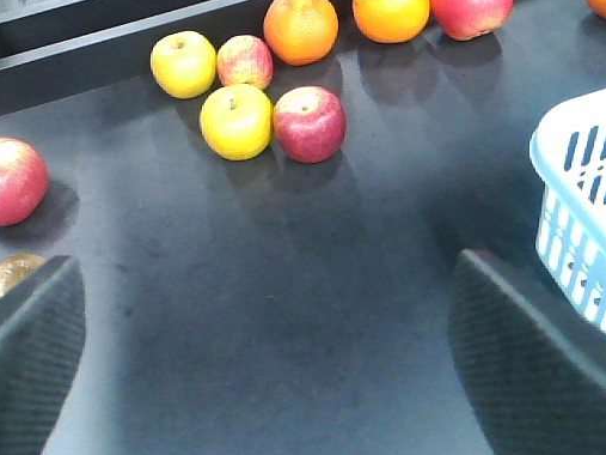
Compute the lateral displacement of the basket from the center of the fingertips.
1) 0.261 meters to the left
2) 0.261 meters to the right
Answer: 2) 0.261 meters to the right
I'd like the distance from the camera to the basket.
1) 0.465 meters
2) 0.883 meters
Answer: 1) 0.465 meters
